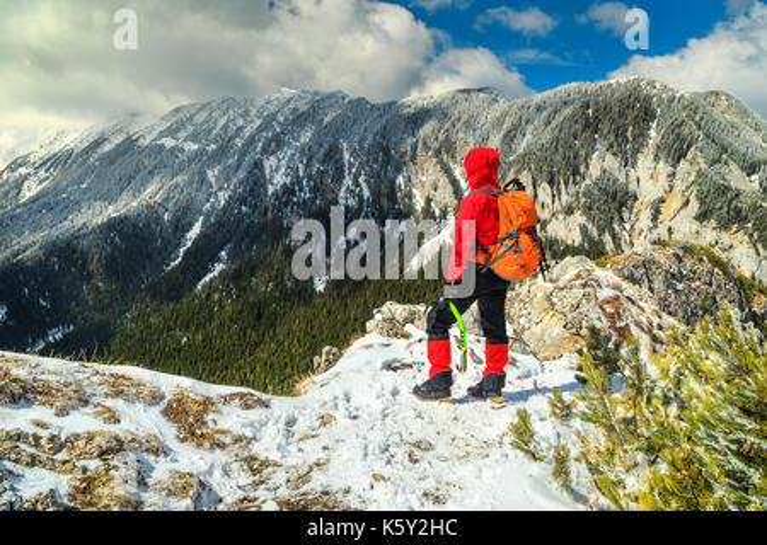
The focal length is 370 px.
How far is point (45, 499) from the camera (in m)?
3.184
